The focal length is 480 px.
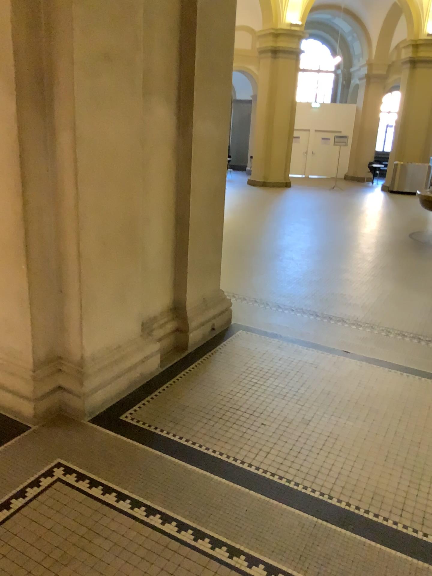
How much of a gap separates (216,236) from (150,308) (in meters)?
0.91

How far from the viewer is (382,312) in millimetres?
4512

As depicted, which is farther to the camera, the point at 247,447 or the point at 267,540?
the point at 247,447

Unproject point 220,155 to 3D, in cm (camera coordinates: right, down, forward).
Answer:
(4, -96, 360)

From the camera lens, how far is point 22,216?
2.46 meters

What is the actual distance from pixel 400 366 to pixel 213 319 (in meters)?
1.45

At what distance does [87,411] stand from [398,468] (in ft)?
5.48

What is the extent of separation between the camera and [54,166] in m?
2.45

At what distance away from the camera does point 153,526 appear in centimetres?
194

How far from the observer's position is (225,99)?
348cm

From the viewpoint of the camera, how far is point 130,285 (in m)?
2.99

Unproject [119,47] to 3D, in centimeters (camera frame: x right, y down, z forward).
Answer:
(-50, -121, 247)

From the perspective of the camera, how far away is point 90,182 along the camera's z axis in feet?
8.11

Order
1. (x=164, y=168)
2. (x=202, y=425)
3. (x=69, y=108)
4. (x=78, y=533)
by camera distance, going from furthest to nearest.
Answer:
(x=164, y=168), (x=202, y=425), (x=69, y=108), (x=78, y=533)

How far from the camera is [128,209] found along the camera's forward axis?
283 centimetres

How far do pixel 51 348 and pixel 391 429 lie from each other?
77.4 inches

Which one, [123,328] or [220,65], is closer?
[123,328]

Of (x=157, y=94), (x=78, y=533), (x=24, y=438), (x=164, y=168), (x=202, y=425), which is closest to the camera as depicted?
(x=78, y=533)

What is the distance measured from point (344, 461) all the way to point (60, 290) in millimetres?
1744

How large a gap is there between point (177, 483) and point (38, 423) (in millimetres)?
897

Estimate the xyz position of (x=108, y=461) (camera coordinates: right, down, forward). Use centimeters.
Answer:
(-52, 87, 231)

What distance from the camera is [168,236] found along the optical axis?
336 cm

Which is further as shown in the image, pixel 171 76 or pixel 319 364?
pixel 319 364
